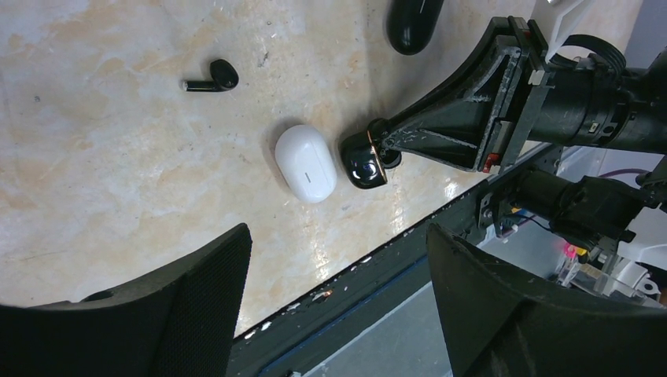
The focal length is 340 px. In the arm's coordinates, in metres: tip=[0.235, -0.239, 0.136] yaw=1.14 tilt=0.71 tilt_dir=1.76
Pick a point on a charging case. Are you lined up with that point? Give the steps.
Charging case: at (304, 160)
Spot straight below the gripper: (239, 149)
Gap right in the picture ~ 0.039 m
Gap up in the picture ~ -0.008 m
Picture right, in the arm's axes = (cos(yaw), sin(yaw)) = (cos(1.14), sin(1.14)) = (0.418, 0.909)
Picture up, in the arm's axes = (-sin(yaw), cos(yaw)) = (-0.909, 0.418)
Move = gap right * picture right + gap up * picture up = 0.039 * (0.418, 0.909) + (-0.008) * (-0.909, 0.418) = (0.024, 0.032) m
New position = tip + move = (0.235, -0.239) + (0.024, 0.032) = (0.259, -0.207) m
Length of the move = sqrt(0.024**2 + 0.032**2) = 0.040 m
Lined up (within 0.02 m)? 0.040 >= 0.02, so no
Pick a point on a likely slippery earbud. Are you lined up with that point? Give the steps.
Likely slippery earbud: at (223, 72)
Spot straight below the gripper: (239, 149)
Gap right in the picture ~ -0.006 m
Gap up in the picture ~ 0.054 m
Picture right, in the arm's axes = (cos(yaw), sin(yaw)) = (cos(1.14), sin(1.14)) = (0.418, 0.909)
Picture up, in the arm's axes = (-sin(yaw), cos(yaw)) = (-0.909, 0.418)
Move = gap right * picture right + gap up * picture up = -0.006 * (0.418, 0.909) + 0.054 * (-0.909, 0.418) = (-0.052, 0.017) m
New position = tip + move = (0.235, -0.239) + (-0.052, 0.017) = (0.183, -0.222) m
Length of the move = sqrt((-0.052)**2 + 0.017**2) = 0.055 m
Lined up (within 0.02 m)? 0.055 >= 0.02, so no
